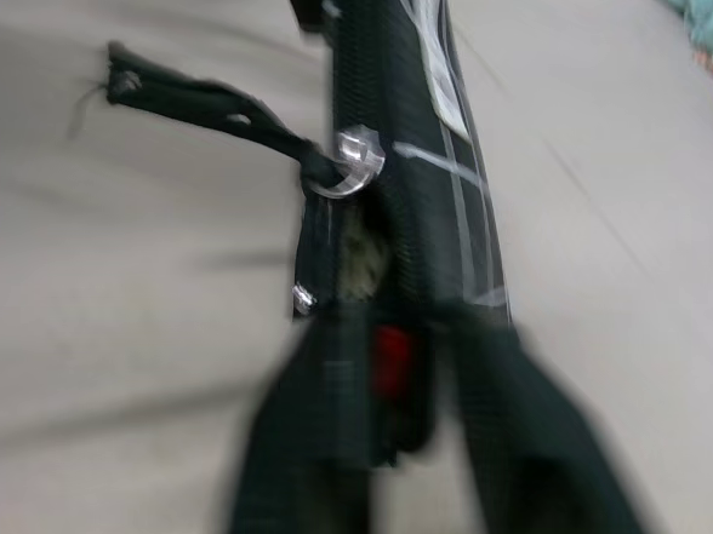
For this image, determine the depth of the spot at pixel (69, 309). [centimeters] 16.2 centimeters
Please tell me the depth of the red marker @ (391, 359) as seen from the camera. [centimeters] 8.9 centimeters
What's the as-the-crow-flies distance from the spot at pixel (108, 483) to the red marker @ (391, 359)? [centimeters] 10.6 centimeters
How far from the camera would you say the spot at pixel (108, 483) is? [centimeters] 14.1 centimeters
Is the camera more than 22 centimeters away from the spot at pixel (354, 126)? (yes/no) no
